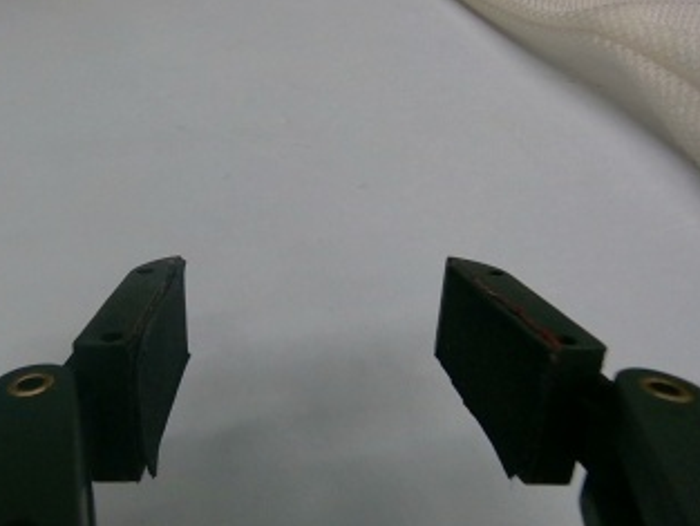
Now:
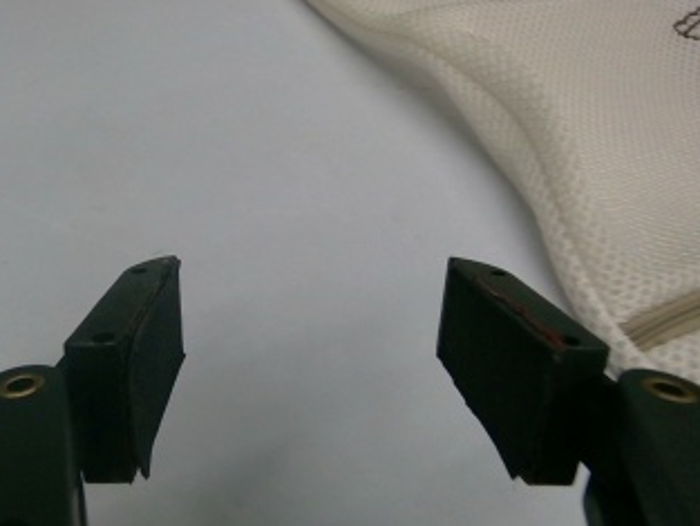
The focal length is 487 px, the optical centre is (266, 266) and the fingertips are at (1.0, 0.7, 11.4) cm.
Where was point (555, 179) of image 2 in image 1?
out of view
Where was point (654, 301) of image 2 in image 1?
out of view
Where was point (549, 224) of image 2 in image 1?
out of view
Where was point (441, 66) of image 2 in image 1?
[630, 55]
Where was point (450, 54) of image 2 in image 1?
[642, 44]
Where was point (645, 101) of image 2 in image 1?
out of view
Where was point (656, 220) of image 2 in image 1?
out of view
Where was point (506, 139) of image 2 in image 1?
out of view
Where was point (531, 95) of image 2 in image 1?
out of view
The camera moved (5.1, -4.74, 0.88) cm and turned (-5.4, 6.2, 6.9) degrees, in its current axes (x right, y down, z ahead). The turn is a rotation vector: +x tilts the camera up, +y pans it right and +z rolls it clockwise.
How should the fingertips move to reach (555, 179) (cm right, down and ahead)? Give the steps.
Match in image 1: out of view, so can't triangulate
Estimated depth: about 19.9 cm
Right of the camera = (x - centre x) * depth / focal length = (555 - 266) * 19.9 / 487 = 11.8 cm
Down from the camera = (y - centre y) * depth / focal length = (179 - 266) * 19.9 / 487 = -3.6 cm
Offset = (right, down, depth) - fingertips = (11.8, -3.6, 19.9) - (1.0, 0.7, 11.4) = (10.8, -4.3, 8.5) cm
Between the fingers? no
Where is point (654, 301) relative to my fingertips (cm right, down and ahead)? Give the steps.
Match in image 1: out of view, so can't triangulate
Estimated depth: about 17.1 cm
Right of the camera: about 13.8 cm
Down from the camera: about 1.2 cm
Offset = (right, down, depth) - fingertips = (13.8, 1.2, 17.1) - (1.0, 0.7, 11.4) = (12.8, 0.5, 5.7) cm
Between the fingers? no
